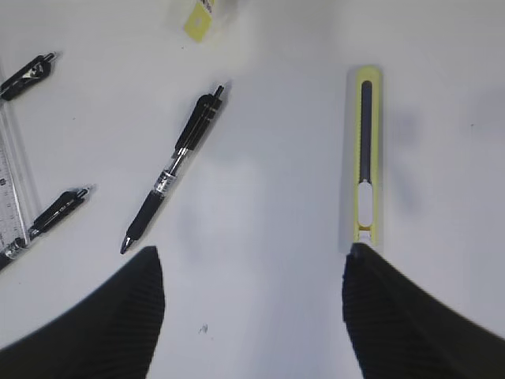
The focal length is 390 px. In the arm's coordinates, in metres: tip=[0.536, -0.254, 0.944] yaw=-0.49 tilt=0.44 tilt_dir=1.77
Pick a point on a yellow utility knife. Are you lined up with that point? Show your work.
Yellow utility knife: pixel (367, 120)
Where the gripper would land: (308, 191)
Gap right in the picture ≈ 0.037 m
Gap up in the picture ≈ 0.047 m
Picture right, in the arm's axes = (cos(yaw), sin(yaw)) = (cos(-0.49), sin(-0.49)) = (0.882, -0.471)
Picture up, in the arm's axes = (-sin(yaw), cos(yaw)) = (0.471, 0.882)
Move = gap right × picture right + gap up × picture up = 0.037 × (0.882, -0.471) + 0.047 × (0.471, 0.882) = (0.055, 0.024) m
Goal = tip + move = (0.536, -0.254) + (0.055, 0.024) = (0.591, -0.230) m
Length of the move = √(0.055² + 0.024²) = 0.060 m
Lined up (within 0.02 m)? 0.060 ≥ 0.02, so no
